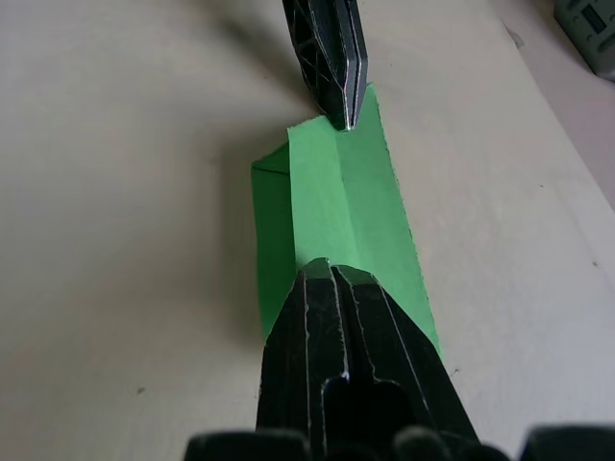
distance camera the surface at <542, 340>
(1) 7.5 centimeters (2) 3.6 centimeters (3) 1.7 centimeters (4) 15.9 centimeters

4

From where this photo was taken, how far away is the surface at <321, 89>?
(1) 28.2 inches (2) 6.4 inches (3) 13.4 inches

2

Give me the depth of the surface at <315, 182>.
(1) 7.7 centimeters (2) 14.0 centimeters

2

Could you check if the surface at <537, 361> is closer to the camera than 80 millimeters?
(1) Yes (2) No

2

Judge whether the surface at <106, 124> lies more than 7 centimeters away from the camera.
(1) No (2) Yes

2

